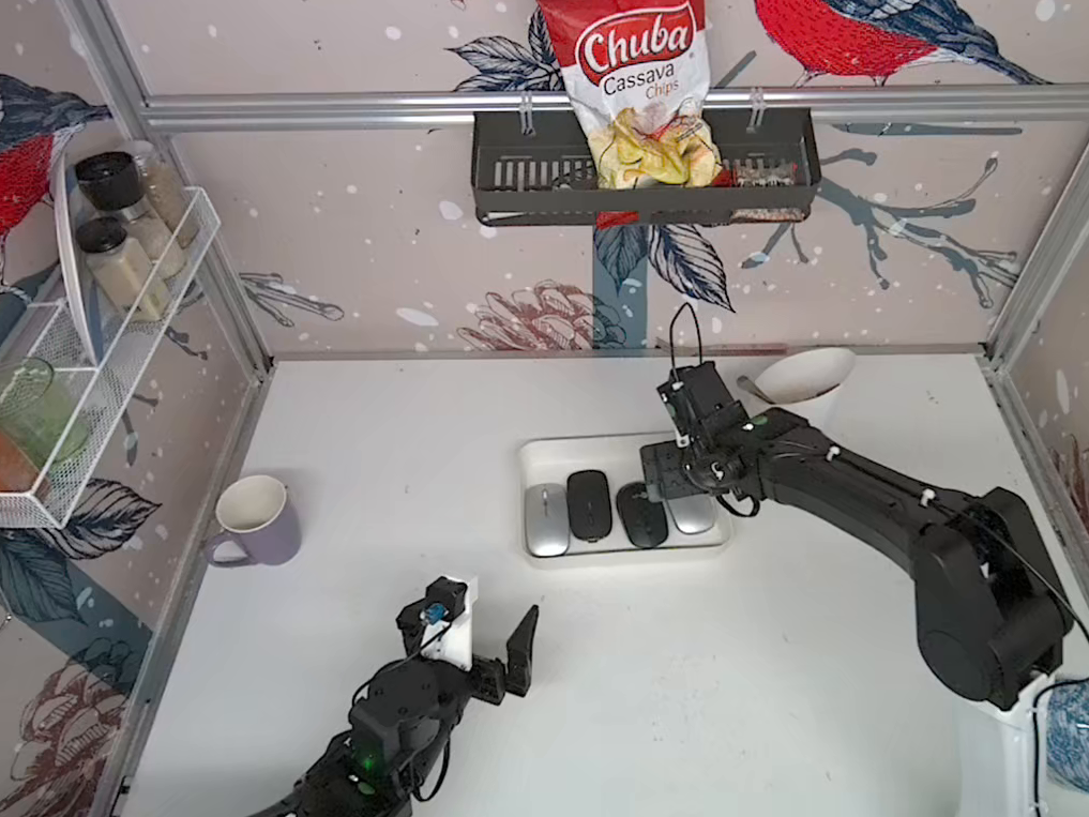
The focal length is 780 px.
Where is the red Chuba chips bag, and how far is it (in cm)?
(648, 125), 86.7 cm
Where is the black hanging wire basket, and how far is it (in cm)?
(531, 168), 95.0 cm
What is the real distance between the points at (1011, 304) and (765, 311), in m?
0.38
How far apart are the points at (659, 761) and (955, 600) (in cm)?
44.2
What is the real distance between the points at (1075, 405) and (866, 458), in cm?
66.1
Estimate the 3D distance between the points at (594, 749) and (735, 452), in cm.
37.9
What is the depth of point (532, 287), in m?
1.20
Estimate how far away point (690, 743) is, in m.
0.85
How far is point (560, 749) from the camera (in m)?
0.85
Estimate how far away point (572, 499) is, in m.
1.03
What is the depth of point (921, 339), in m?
1.26
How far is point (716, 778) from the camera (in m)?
0.83
